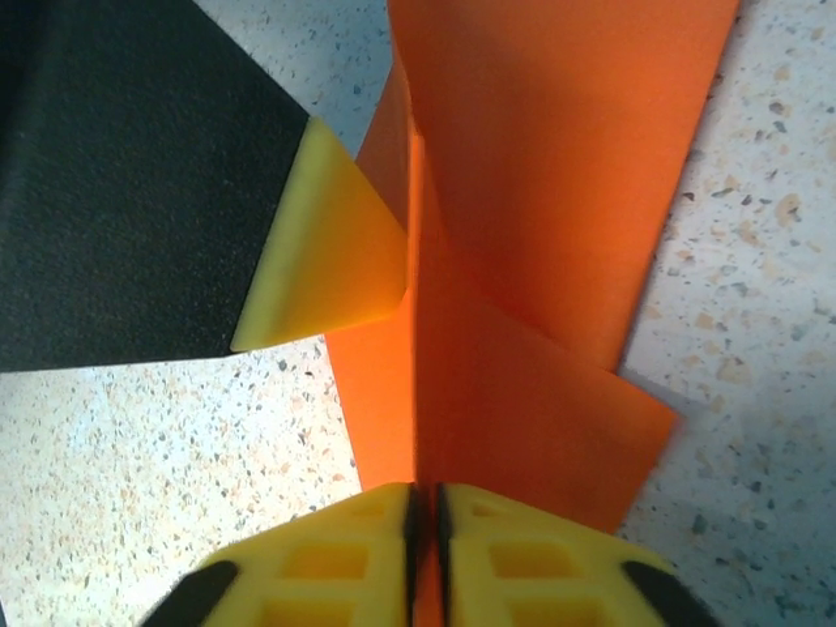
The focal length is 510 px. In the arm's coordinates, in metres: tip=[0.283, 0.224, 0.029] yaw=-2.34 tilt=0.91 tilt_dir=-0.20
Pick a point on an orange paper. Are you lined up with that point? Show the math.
Orange paper: pixel (550, 196)
Where the gripper would land if lowered straight down: (486, 500)
Gap right in the image ≈ 0.022 m
Gap up in the image ≈ 0.064 m
Image right, in the arm's axes = (cos(yaw), sin(yaw)) = (cos(-2.34), sin(-2.34)) = (-0.696, -0.718)
Image up, in the arm's axes = (-sin(yaw), cos(yaw)) = (0.718, -0.696)
Move = gap right × image right + gap up × image up = 0.022 × (-0.696, -0.718) + 0.064 × (0.718, -0.696) = (0.031, -0.060) m
Goal = tip + move = (0.283, 0.224) + (0.031, -0.060) = (0.314, 0.164) m
Distance to move = √(0.031² + (-0.060)²) = 0.068 m
Lined up (within 0.02 m)? 0.068 ≥ 0.02, so no
